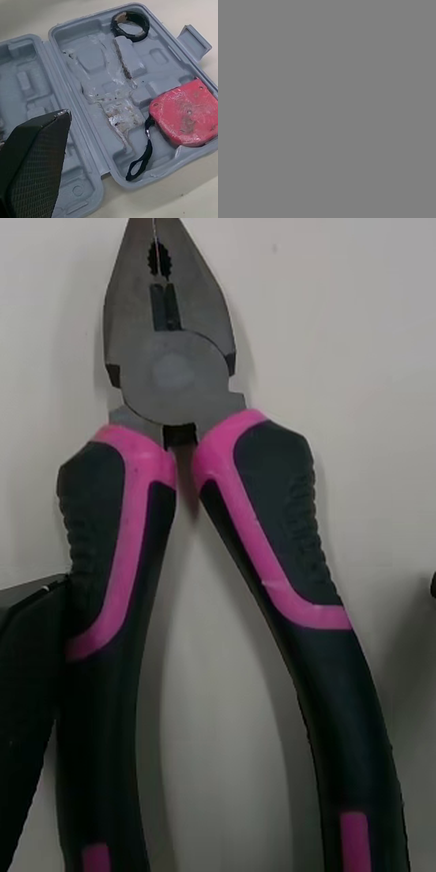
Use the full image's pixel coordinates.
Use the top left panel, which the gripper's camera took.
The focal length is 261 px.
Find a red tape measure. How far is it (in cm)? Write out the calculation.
Location: (187, 114)
Opposite edges: (172, 89), (207, 142)
Size in the image = √((207 - 172)² + (142 - 89)²) = 64 px
True size ≈ 5.8 cm
Depth = focal length · true size / size in the image = 261 · 5.8 / 64 = 23.7 cm
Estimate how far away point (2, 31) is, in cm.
31.9
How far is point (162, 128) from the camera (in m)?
0.22
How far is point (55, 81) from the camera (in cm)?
24.9
